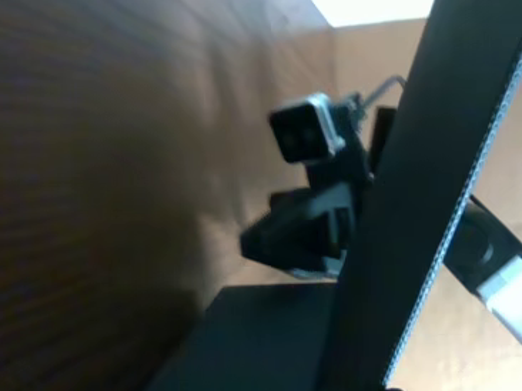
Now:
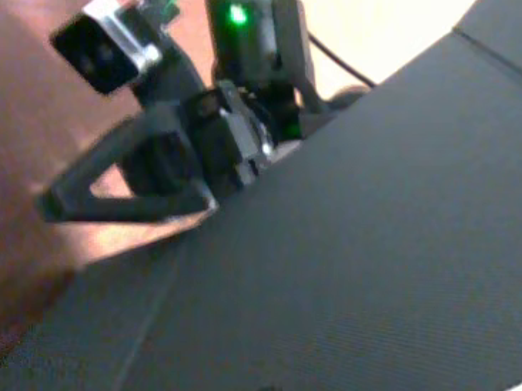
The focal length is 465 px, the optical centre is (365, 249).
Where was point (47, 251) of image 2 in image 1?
[204, 282]
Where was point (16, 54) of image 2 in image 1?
[222, 115]
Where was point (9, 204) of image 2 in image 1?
[193, 236]
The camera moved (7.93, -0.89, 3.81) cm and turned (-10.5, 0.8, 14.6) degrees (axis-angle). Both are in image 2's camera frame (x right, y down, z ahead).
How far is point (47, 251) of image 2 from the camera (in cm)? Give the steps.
Match in image 1: (204, 282)
Lens distortion: small
With the camera's turn undone = (204, 282) rotated by (10.5, -0.8, -14.6) degrees = (200, 238)
Disparity in x = 200 - 47 = 153 px
Pixels from centre = 200 - 365 = -165 px
Depth = (focal length * move right - pixels from centre * move ahead) / disparity = (465 * 7.93 - (-165) * 3.81) / 153 = (3687.45 - (-628.65)) / 153 = 4316.1 / 153 = 28.2 cm
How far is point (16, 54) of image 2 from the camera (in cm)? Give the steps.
Match in image 1: (222, 115)
Lens distortion: too large to triangulate
Depth: about 29.5 cm
